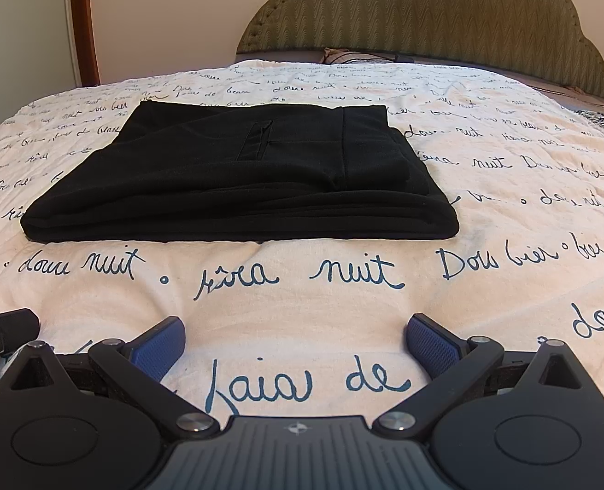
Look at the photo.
measured depth of the spot at pixel [554, 240]:
174 mm
the spot at pixel [524, 21] z-depth:
1174 mm
the spot at pixel [344, 405] distance to camera:
108 mm
the spot at pixel [524, 21]–the spot at pixel [344, 405] distance:
1917 mm
greater camera distance (the spot at pixel [344, 276], the spot at pixel [444, 27]):
the spot at pixel [444, 27]
